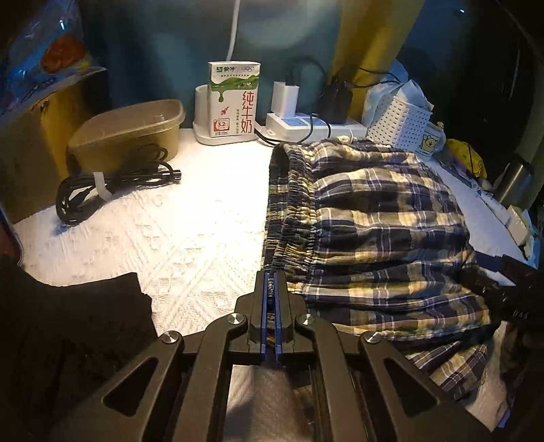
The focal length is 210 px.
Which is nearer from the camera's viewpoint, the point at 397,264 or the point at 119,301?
the point at 119,301

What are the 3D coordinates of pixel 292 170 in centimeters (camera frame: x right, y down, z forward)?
(1.6, -3.9, 14.6)

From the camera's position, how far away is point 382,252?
0.116 metres

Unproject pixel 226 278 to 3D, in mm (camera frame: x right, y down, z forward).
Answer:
(-31, 38, 141)

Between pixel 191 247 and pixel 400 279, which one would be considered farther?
pixel 191 247

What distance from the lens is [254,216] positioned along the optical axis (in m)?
0.185

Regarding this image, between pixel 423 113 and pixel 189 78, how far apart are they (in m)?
0.396

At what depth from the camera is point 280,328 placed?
7.2cm

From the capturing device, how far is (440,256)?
0.119 metres

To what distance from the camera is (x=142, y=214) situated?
169mm

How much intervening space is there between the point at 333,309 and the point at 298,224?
0.056 metres

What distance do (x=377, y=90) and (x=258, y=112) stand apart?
0.221 metres

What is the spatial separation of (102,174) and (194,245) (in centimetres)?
13.1

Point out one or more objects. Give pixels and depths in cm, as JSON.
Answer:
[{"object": "white textured cloth", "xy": [177, 238], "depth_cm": 15.8}, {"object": "milk carton", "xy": [235, 98], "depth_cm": 23.5}, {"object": "tan lidded box", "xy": [129, 132], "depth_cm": 17.5}]

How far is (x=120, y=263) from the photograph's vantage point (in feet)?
0.433

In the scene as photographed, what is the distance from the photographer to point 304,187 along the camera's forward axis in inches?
5.45

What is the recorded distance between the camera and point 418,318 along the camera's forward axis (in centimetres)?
10.3

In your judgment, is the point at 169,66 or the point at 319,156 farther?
the point at 169,66
